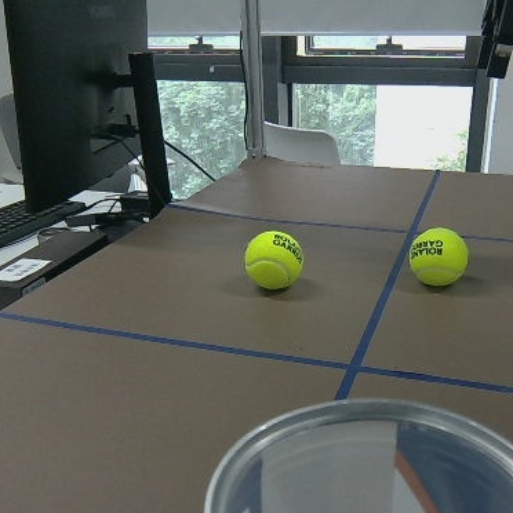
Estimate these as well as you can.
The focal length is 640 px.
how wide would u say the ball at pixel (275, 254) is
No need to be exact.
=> 7 cm
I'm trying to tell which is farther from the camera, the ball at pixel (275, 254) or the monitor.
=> the monitor
